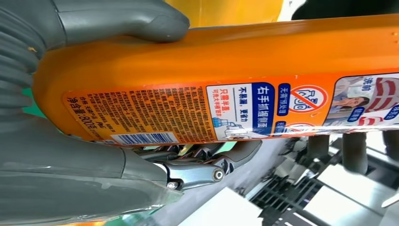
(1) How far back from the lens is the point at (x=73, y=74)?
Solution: 10.1 centimetres
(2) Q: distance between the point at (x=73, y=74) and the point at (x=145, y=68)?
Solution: 3.6 centimetres
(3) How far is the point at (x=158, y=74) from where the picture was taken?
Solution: 10.0 centimetres
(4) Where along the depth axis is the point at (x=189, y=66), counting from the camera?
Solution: 9.8 centimetres
